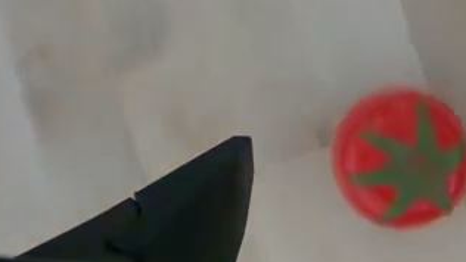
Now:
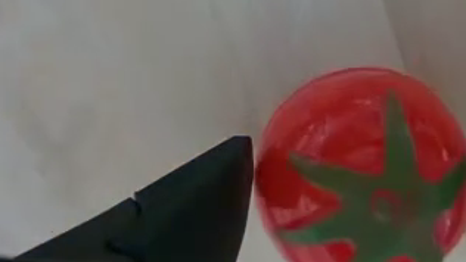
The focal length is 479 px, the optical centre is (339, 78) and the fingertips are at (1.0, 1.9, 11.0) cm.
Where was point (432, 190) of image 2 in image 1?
[445, 157]
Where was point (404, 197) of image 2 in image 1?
[427, 162]
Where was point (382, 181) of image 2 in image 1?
[412, 147]
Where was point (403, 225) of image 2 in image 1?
[426, 179]
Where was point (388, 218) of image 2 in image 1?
[417, 174]
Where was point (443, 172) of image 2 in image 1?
[451, 148]
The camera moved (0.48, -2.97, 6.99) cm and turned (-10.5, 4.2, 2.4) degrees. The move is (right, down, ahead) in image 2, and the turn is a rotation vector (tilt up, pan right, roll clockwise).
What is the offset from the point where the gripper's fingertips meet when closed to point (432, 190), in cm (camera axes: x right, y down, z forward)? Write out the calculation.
Same point in image 1: (445, 157)
Lens distortion: small
With the camera's turn undone = (445, 157) rotated by (10.5, -4.2, -2.4) degrees = (409, 64)
Shift in y = 64 − 190 = -126 px
Pixels from centre = 64 − 78 = -14 px
Depth = (focal length × move down − pixels from centre × move ahead) ÷ shift = (479 × (-2.97) − (-14) × 6.99) ÷ (-126) = (-1422.63 − (-97.86)) ÷ (-126) = -1324.77 ÷ (-126) = 10.5 cm
Right of the camera = (x − centre x) × depth ÷ focal length = (432 − 339) × 10.5 ÷ 479 = 2.0 cm
Down from the camera = (y − centre y) × depth ÷ focal length = (190 − 78) × 10.5 ÷ 479 = 2.5 cm
Offset = (right, down, depth) − fingertips = (2.0, 2.5, 10.5) − (1.0, 1.9, 11.0) = (1.0, 0.6, -0.5) cm
Between the fingers? yes
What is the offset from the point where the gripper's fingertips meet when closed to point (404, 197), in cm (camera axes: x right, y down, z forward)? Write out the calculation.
Same point in image 1: (427, 162)
Lens distortion: small
With the camera's turn undone = (427, 162) rotated by (10.5, -4.2, -2.4) degrees = (392, 70)
Shift in y = 70 − 197 = -127 px
Pixels from centre = 70 − 78 = -8 px
Depth = (focal length × move down − pixels from centre × move ahead) ÷ shift = (479 × (-2.97) − (-8) × 6.99) ÷ (-127) = (-1422.63 − (-55.92)) ÷ (-127) = -1366.71 ÷ (-127) = 10.8 cm
Right of the camera = (x − centre x) × depth ÷ focal length = (404 − 339) × 10.8 ÷ 479 = 1.5 cm
Down from the camera = (y − centre y) × depth ÷ focal length = (197 − 78) × 10.8 ÷ 479 = 2.7 cm
Offset = (right, down, depth) − fingertips = (1.5, 2.7, 10.8) − (1.0, 1.9, 11.0) = (0.5, 0.8, -0.2) cm
Between the fingers? yes
